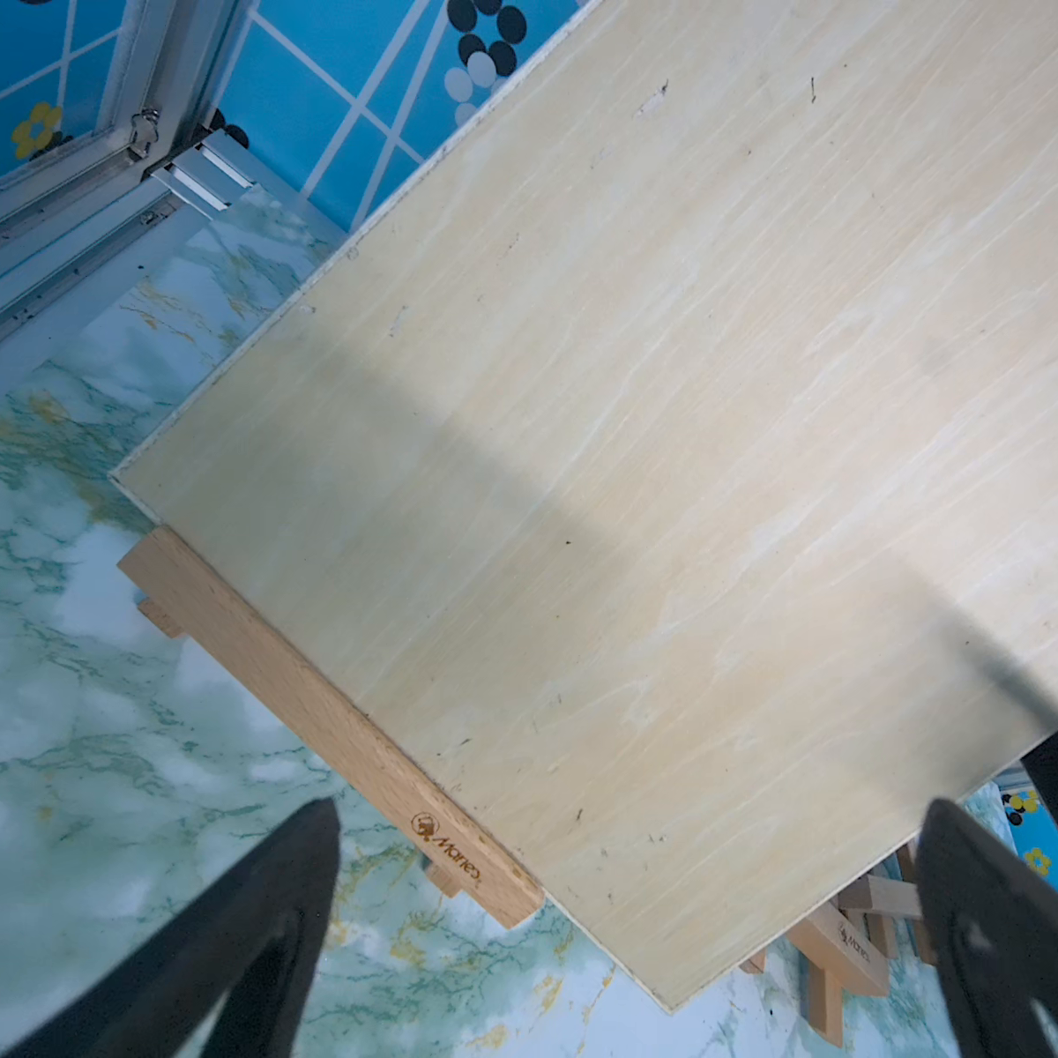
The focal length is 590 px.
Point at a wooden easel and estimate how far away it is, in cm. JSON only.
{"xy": [329, 723], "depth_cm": 21.8}
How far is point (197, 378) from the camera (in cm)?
28.9
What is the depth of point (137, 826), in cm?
20.8
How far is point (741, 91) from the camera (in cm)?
16.3
